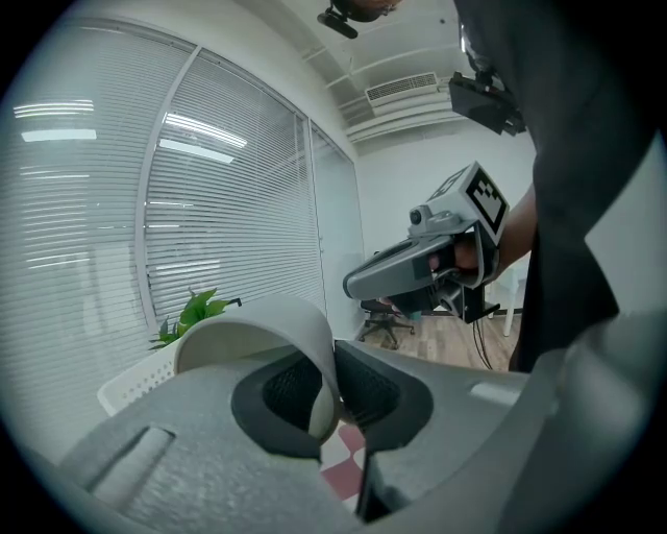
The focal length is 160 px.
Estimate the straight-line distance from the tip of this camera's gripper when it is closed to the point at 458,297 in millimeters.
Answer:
121

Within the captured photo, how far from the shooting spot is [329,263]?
1.413 metres

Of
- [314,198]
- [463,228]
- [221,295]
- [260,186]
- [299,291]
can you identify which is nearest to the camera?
[463,228]

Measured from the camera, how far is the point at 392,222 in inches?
85.34

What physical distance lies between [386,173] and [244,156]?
2.107 meters

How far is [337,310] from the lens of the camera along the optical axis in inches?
58.34

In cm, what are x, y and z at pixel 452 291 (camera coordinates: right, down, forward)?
(12.2, 2.6, 13.3)

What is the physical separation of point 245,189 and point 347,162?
1.738 metres

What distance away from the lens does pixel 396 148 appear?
2039 millimetres

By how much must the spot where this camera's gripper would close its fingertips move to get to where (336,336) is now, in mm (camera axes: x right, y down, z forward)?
(43, 634, 1333)

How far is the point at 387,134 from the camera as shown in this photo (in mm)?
2075

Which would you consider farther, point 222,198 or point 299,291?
point 299,291

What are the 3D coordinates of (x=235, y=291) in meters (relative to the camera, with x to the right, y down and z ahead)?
(-0.454, 0.125, 0.675)

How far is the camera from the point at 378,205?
222.8 centimetres

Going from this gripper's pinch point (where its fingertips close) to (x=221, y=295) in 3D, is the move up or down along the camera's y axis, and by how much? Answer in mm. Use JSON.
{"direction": "down", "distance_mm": 83}

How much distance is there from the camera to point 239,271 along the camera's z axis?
703 millimetres

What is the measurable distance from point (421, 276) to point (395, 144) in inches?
113.57

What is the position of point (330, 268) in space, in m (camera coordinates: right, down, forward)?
(0.000, 0.030, 1.418)

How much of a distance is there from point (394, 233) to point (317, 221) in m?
1.369

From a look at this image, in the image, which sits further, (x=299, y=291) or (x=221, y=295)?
(x=299, y=291)

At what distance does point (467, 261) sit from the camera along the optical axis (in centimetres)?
12.1

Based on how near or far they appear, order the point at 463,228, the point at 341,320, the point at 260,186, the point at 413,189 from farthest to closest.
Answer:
1. the point at 413,189
2. the point at 341,320
3. the point at 260,186
4. the point at 463,228

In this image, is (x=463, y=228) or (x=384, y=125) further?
(x=384, y=125)

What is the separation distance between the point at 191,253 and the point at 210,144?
552 millimetres

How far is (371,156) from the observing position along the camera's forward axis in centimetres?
221.8

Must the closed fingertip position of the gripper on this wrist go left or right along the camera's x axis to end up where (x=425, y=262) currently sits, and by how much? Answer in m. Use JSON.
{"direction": "right", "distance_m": 0.068}

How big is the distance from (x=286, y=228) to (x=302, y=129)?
102.1 cm
